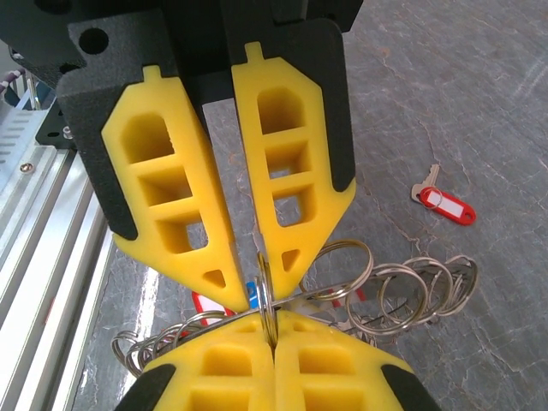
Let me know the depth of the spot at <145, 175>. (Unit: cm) 7.9
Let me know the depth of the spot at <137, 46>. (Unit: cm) 7.4
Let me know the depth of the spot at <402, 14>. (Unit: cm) 48.2
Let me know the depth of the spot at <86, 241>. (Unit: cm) 26.9
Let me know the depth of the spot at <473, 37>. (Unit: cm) 44.9
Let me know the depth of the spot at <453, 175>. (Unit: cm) 31.0
